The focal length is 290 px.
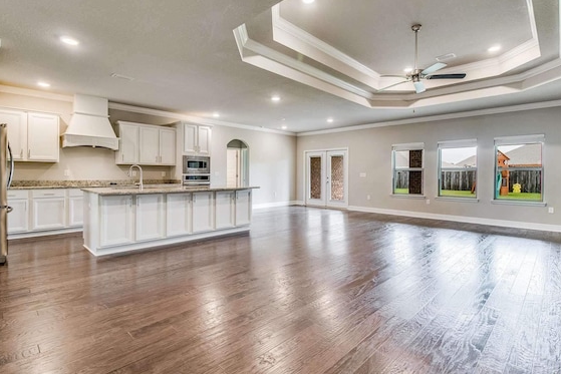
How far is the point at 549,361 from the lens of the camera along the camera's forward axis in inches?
69.5

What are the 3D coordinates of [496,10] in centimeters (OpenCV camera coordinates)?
(261, -214, 349)

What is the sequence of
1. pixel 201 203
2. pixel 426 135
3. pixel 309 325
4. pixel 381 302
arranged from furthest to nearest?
1. pixel 426 135
2. pixel 201 203
3. pixel 381 302
4. pixel 309 325

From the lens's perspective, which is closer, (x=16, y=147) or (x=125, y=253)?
(x=125, y=253)

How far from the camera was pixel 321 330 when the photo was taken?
7.02 feet

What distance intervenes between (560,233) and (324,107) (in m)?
5.50

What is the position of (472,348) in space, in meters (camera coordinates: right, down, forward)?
(1.28, 1.07, 1.92)

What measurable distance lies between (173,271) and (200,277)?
17.1 inches

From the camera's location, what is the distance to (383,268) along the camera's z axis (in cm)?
357

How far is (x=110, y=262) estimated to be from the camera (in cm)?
385

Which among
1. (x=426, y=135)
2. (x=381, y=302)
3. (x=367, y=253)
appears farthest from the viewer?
(x=426, y=135)

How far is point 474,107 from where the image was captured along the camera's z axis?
670cm

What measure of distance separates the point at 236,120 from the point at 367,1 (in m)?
5.84

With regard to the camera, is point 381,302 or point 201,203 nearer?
point 381,302

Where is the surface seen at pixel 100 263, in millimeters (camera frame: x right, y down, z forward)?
(-2315, 983, 3799)

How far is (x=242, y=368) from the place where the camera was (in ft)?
5.62

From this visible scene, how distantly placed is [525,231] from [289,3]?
6.41m

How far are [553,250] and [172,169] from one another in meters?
7.86

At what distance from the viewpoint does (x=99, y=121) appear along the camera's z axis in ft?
19.9

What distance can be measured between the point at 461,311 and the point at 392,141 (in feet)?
22.2

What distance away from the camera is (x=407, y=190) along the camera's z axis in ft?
27.3

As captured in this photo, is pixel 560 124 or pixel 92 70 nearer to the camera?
pixel 92 70

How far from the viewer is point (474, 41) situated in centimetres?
435
